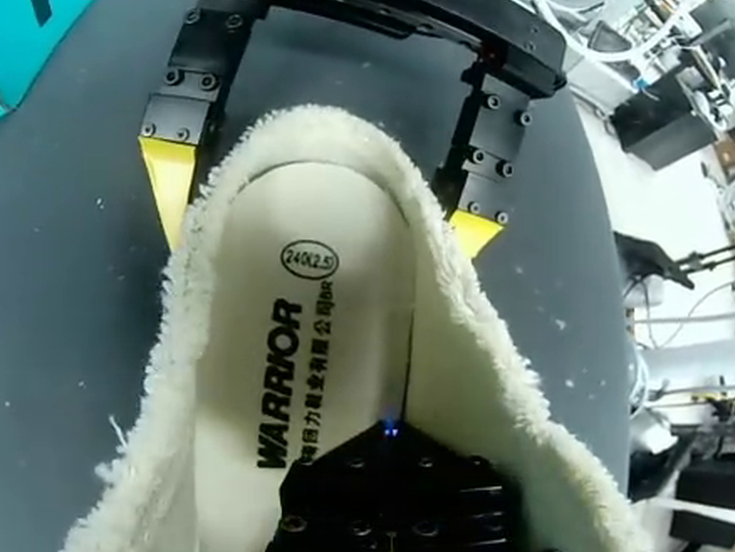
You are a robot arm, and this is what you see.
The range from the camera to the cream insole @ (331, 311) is 10.6 cm.
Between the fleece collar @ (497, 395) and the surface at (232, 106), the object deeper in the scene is the surface at (232, 106).
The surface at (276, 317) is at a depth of 10.1 cm.
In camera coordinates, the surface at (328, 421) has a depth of 9.9 cm.
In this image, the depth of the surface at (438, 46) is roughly 19.3 cm.
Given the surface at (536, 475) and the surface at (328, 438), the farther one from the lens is the surface at (328, 438).
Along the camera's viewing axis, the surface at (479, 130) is 10.7 cm out.
